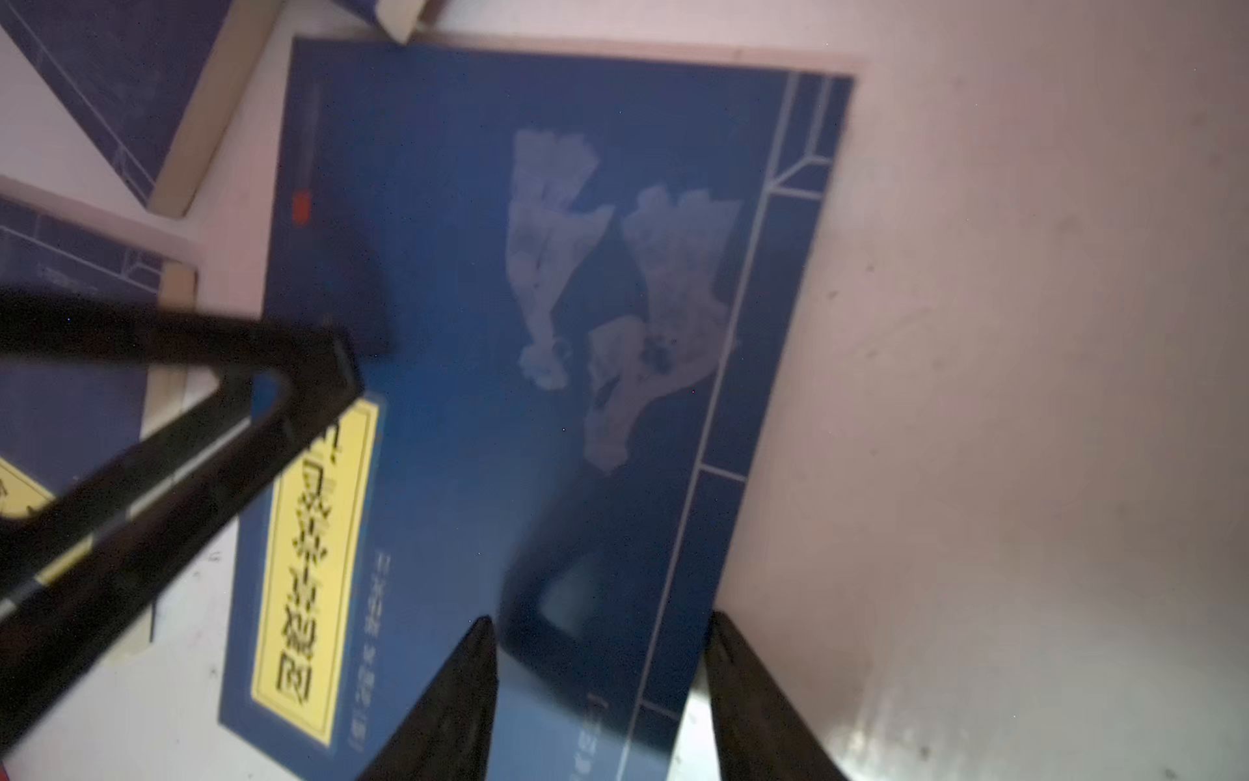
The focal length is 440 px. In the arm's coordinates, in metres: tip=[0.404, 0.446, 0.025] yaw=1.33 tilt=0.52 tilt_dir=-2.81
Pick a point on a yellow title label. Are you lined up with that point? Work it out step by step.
Yellow title label: at (318, 489)
Going straight down, the gripper lands at: (616, 626)
Gap right in the image ≈ -0.087 m
Gap up in the image ≈ 0.024 m
Image right, in the arm's axes = (cos(yaw), sin(yaw)) = (cos(1.33), sin(1.33)) = (0.238, 0.971)
Image up, in the arm's axes = (-sin(yaw), cos(yaw)) = (-0.971, 0.238)
Move = gap right · image right + gap up · image up = -0.087 · (0.238, 0.971) + 0.024 · (-0.971, 0.238) = (-0.044, -0.079) m
Goal = tip + move = (0.404, 0.446) + (-0.044, -0.079) = (0.360, 0.367) m
Distance to move = √((-0.044)² + (-0.079)²) = 0.090 m
Lined up (within 0.02 m)? 0.090 ≥ 0.02, so no
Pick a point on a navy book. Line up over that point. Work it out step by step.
Navy book: at (548, 237)
Going straight down, the gripper lands at: (616, 626)
Gap right in the image ≈ -0.014 m
Gap up in the image ≈ 0.082 m
Image right, in the arm's axes = (cos(yaw), sin(yaw)) = (cos(1.33), sin(1.33)) = (0.238, 0.971)
Image up, in the arm's axes = (-sin(yaw), cos(yaw)) = (-0.971, 0.238)
Move = gap right · image right + gap up · image up = -0.014 · (0.238, 0.971) + 0.082 · (-0.971, 0.238) = (-0.083, 0.006) m
Goal = tip + move = (0.404, 0.446) + (-0.083, 0.006) = (0.321, 0.452) m
Distance to move = √((-0.083)² + 0.006²) = 0.083 m
Lined up before moving (within 0.02 m)? 0.083 ≥ 0.02, so no
